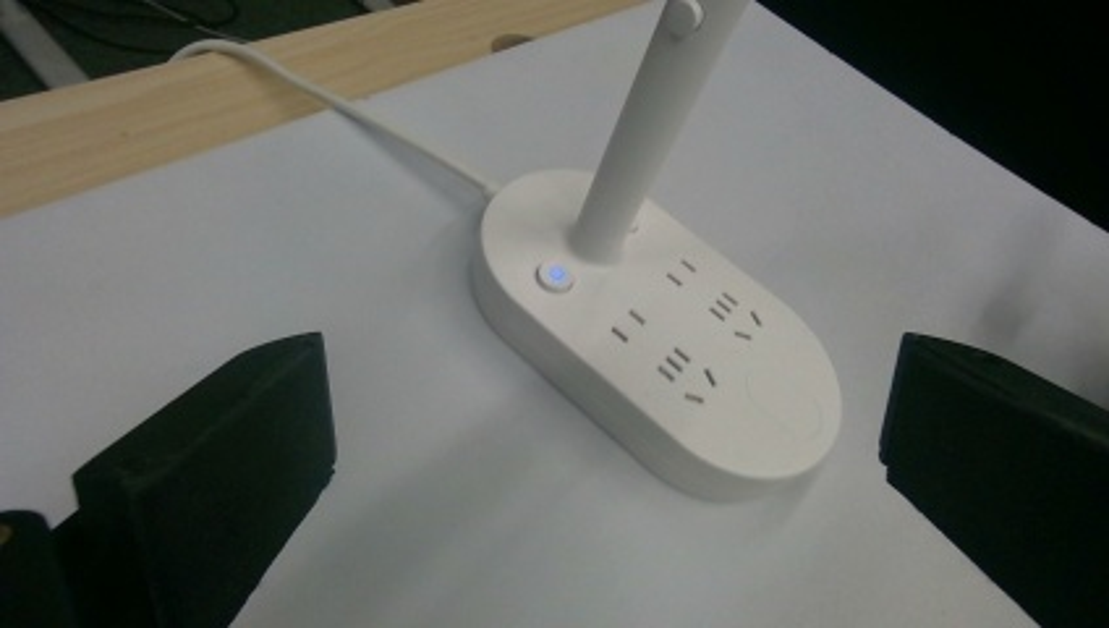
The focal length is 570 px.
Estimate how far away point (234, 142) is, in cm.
27.7
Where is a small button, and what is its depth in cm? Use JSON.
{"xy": [555, 278], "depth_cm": 23.7}
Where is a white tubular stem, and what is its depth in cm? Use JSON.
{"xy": [694, 30], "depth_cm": 16.3}
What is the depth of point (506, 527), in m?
0.206
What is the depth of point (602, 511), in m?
0.219
